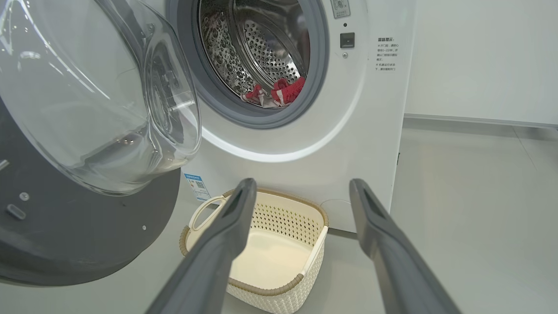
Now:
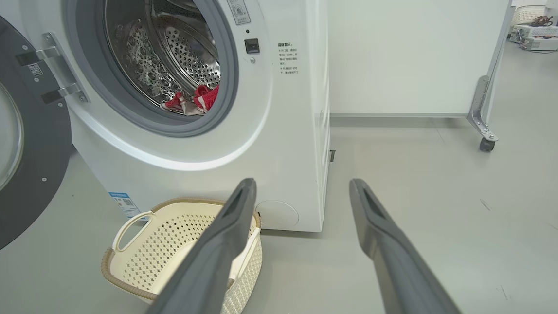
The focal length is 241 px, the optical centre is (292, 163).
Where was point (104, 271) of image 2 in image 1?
[182, 247]
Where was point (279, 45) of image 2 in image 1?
[379, 40]
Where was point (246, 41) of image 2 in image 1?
[342, 35]
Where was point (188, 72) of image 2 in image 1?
[261, 65]
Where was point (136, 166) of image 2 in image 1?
[213, 152]
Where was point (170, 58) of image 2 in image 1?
[245, 51]
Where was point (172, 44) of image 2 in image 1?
[249, 37]
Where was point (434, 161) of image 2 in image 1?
[517, 176]
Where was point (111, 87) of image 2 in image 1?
[200, 77]
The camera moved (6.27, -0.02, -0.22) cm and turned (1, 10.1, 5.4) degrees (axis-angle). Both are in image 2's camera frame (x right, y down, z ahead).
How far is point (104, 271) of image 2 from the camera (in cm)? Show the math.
In image 1: (182, 247)
Lens distortion: too large to triangulate
Depth: about 40.7 cm
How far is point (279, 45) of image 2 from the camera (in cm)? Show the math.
In image 1: (379, 40)
Lens distortion: small
Corrected for the turn = (379, 40) rotated by (-1, -10.1, -5.4) degrees = (322, 45)
Shift in x = 322 - 279 = 43 px
Pixels from centre = 322 - 292 = 30 px
Depth = (focal length * move right - pixels from centre * move ahead) / shift = (241 * 6.27 - 30 * (-0.22)) / 43 = (1511.07 - (-6.6)) / 43 = 1517.67 / 43 = 35.3 cm
